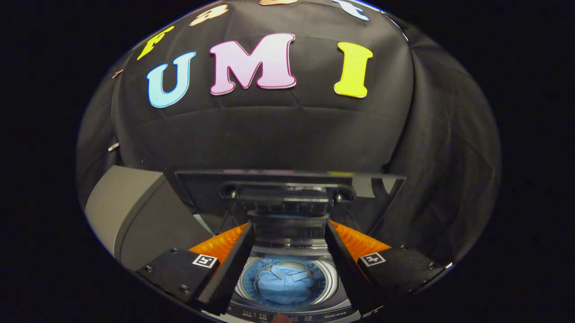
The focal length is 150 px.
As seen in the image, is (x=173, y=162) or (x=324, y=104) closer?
(x=324, y=104)

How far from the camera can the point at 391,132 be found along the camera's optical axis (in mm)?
591

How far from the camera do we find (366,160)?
0.697 m

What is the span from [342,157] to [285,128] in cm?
31.9

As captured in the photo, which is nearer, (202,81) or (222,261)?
(222,261)

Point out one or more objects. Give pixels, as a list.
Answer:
- lid (202, 190)
- small square black-and-white marker (204, 260)
- control panel (332, 315)
- top-loading washing machine (139, 215)

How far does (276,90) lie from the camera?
48.8 cm

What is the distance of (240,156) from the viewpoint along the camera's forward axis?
2.170ft

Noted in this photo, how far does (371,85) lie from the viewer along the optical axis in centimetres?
46.0

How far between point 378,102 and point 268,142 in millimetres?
549

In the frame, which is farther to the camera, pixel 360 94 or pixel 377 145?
pixel 377 145

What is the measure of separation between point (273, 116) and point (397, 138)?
648mm

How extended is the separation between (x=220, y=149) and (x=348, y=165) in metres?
0.645

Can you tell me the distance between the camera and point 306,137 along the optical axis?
2.025 ft

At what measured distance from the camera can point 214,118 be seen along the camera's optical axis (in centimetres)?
53.8

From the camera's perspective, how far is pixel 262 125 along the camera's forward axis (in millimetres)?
577

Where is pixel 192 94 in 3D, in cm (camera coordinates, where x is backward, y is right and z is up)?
(-44.9, -43.6, 35.0)

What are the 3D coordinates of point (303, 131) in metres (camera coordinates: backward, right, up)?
(-0.600, 0.050, 0.157)
